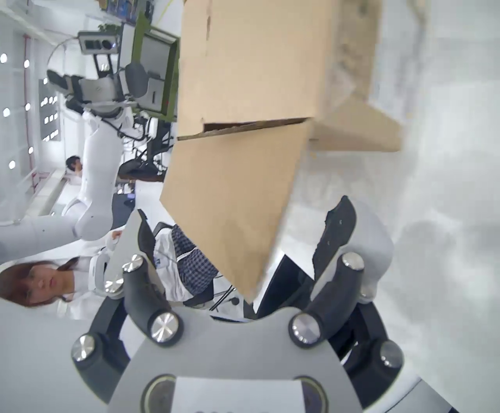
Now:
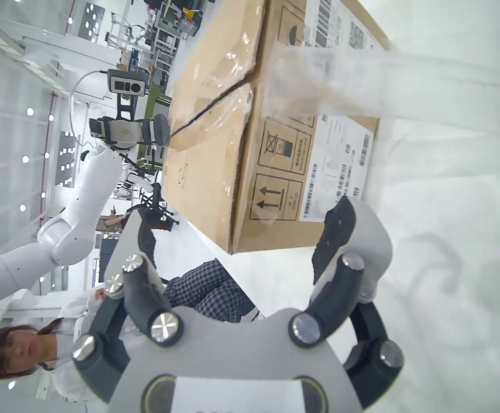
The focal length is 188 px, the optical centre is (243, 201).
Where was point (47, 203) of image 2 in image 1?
[36, 159]
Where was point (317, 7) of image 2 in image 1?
out of view
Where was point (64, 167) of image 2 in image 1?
[47, 119]
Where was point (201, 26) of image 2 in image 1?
out of view
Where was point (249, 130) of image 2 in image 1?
moved
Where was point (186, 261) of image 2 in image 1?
hidden
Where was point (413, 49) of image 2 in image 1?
out of view
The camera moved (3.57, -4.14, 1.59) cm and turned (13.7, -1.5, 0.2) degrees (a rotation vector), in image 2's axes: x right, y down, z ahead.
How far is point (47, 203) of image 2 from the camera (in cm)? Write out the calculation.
In image 1: (36, 159)
Lens distortion: too large to triangulate
Depth ≈ 511.4 cm
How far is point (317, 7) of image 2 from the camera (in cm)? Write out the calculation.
In image 1: out of view, so can't triangulate
Depth ≈ 12.6 cm
